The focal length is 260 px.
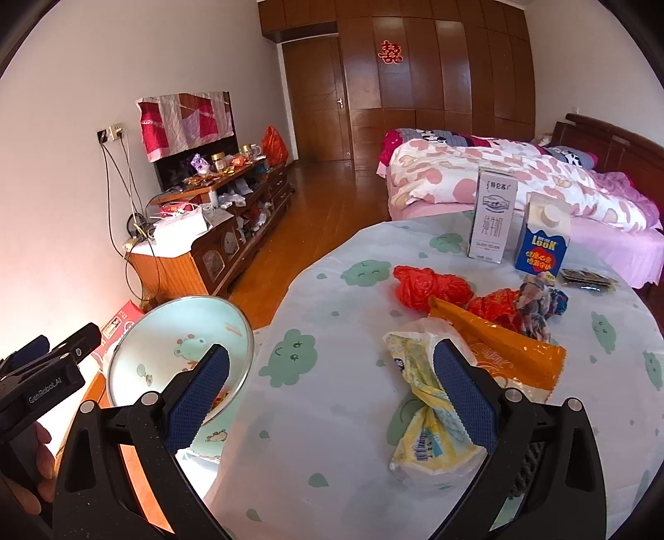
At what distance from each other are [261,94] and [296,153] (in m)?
1.351

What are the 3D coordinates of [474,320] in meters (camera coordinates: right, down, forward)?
(0.121, 0.040, 0.187)

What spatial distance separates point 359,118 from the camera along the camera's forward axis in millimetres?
2903

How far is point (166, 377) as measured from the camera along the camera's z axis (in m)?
0.341

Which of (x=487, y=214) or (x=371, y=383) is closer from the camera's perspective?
(x=371, y=383)

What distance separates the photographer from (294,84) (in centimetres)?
312.1

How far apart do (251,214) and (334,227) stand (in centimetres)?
60.0

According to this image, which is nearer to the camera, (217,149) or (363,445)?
(363,445)

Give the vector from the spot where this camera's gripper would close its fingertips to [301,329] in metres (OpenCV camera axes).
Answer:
(-0.029, 0.022, 0.130)

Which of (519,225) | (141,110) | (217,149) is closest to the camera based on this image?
(519,225)

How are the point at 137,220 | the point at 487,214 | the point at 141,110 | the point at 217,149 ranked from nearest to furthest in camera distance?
the point at 487,214 → the point at 141,110 → the point at 137,220 → the point at 217,149

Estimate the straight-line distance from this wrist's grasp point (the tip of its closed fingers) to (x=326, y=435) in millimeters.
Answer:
94

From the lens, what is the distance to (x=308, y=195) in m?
2.470

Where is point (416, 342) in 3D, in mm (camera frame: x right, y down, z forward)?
(71, 56, 194)

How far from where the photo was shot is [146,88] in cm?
95.2

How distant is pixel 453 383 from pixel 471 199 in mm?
896

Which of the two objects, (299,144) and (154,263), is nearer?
(154,263)

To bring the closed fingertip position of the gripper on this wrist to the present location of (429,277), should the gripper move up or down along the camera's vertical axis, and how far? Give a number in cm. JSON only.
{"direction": "up", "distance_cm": 3.2}

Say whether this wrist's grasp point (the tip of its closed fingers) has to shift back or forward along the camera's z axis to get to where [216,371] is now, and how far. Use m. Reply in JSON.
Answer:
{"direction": "back", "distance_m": 0.035}

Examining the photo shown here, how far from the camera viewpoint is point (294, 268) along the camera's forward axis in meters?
1.463

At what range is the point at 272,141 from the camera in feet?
6.022

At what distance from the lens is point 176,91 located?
4.028 ft

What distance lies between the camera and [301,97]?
325.6cm

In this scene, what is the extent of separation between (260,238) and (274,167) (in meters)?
0.648

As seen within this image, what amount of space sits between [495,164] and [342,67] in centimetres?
279.7

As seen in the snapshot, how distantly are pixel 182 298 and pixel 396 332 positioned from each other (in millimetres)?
306

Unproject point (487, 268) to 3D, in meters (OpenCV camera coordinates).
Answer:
(0.223, -0.006, 0.312)
